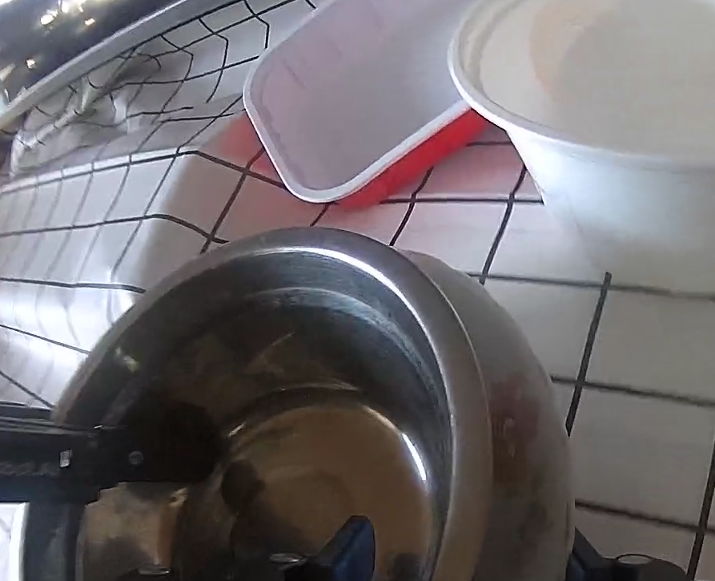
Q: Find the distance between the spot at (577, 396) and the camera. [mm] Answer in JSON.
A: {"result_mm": 168}
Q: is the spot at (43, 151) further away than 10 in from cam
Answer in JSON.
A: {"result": true}
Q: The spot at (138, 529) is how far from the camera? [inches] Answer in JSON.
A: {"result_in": 6.2}
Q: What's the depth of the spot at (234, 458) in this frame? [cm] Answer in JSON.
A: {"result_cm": 16.8}
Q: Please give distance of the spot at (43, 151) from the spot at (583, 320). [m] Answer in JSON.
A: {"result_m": 0.543}
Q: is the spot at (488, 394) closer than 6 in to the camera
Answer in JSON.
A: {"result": true}
